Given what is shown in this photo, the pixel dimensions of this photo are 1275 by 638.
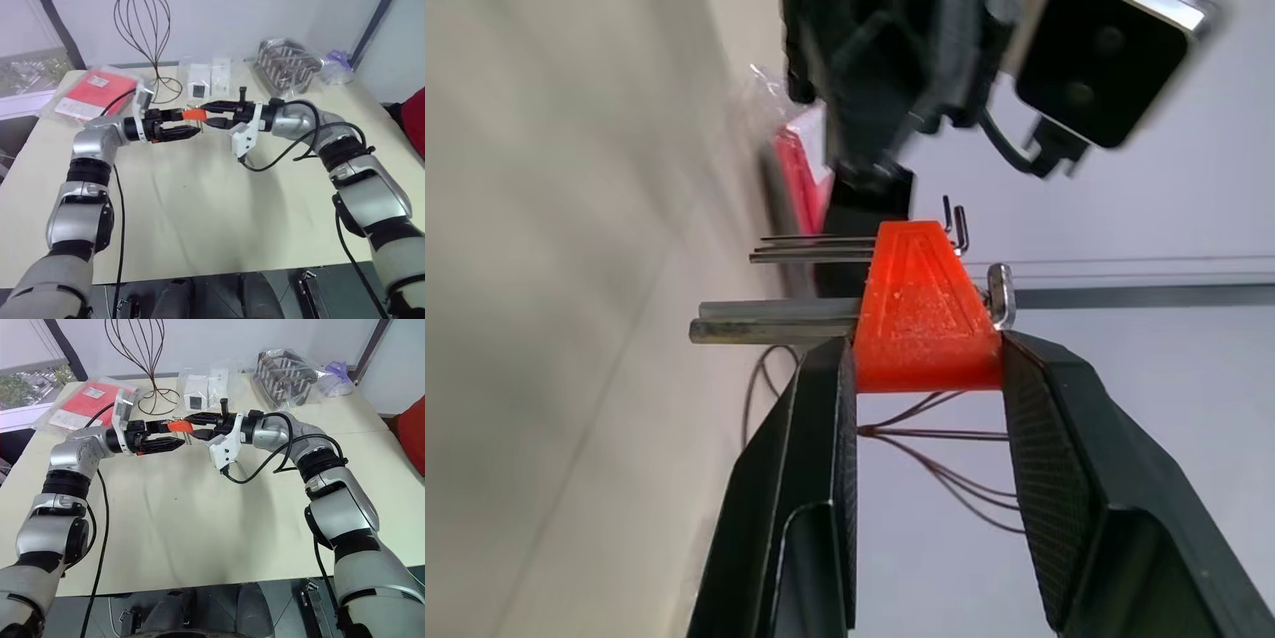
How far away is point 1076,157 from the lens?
0.19 metres

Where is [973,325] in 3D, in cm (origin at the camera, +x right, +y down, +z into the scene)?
(2.5, 0.2, 10.3)

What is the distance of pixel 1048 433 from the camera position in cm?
7.2

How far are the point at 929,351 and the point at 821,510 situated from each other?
45 millimetres

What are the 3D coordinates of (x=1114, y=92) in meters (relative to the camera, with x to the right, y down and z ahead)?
(0.080, -0.066, 0.154)

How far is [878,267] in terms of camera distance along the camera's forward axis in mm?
118

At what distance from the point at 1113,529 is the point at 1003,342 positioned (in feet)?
0.14

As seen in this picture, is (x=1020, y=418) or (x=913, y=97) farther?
(x=913, y=97)

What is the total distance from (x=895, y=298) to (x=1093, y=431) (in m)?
0.05

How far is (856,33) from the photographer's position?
0.348ft

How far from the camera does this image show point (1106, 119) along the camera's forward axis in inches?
6.34

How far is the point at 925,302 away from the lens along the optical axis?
0.360ft

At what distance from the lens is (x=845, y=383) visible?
0.271ft

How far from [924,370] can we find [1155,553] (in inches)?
1.83

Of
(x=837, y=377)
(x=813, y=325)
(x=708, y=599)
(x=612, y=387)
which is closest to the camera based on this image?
(x=708, y=599)

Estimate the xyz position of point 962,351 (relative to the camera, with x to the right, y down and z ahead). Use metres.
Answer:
(0.022, 0.006, 0.097)

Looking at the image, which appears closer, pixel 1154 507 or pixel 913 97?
pixel 1154 507

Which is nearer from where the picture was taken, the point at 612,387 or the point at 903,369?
the point at 903,369

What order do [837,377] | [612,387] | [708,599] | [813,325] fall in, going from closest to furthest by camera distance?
[708,599], [837,377], [813,325], [612,387]

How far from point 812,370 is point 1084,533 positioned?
4.2 cm

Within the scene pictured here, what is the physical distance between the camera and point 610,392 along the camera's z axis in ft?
0.71

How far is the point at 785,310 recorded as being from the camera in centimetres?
11.7

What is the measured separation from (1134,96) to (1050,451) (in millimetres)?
131
